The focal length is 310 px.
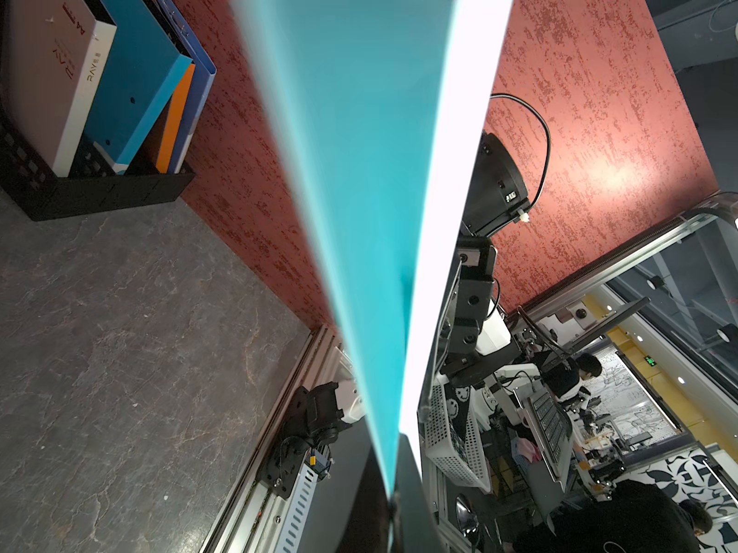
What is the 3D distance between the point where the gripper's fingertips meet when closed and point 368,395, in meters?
0.048

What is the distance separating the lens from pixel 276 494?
54.3 cm

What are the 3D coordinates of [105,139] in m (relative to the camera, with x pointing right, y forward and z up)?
(-0.416, 0.526, 0.204)

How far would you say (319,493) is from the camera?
611mm

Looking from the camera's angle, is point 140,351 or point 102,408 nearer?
point 102,408

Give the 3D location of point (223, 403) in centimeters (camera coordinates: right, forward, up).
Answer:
(-25.1, 56.5, -20.8)

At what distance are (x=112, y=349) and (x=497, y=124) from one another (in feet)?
2.510

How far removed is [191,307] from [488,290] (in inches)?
23.54

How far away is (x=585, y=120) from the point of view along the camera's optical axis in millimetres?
593

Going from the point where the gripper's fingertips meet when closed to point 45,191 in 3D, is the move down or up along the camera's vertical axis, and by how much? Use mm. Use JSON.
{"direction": "up", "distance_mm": 163}

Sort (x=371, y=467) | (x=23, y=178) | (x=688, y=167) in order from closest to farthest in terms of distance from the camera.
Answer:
(x=371, y=467) → (x=23, y=178) → (x=688, y=167)

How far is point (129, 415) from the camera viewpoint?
45.7 cm

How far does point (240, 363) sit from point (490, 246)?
58.4cm

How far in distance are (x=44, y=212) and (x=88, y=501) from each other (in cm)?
38.2

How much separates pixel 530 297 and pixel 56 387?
0.881 metres

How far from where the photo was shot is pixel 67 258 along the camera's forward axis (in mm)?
505

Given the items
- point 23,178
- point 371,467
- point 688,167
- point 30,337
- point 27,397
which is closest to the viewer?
point 371,467

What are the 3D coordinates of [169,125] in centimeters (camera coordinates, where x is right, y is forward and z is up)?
(-33.2, 55.0, 23.9)

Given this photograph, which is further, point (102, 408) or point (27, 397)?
point (102, 408)

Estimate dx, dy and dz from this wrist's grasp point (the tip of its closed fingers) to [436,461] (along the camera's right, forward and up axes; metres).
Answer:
(0.198, 0.826, -0.470)

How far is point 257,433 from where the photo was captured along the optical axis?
583 mm

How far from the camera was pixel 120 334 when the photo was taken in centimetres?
50.3

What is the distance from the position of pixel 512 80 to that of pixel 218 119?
62.8 cm

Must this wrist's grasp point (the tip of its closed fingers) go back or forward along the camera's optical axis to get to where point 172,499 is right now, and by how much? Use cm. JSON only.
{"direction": "forward", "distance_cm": 34.7}

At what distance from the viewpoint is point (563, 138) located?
2.011ft

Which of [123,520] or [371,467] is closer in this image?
[371,467]

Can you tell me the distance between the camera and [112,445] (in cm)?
42.7
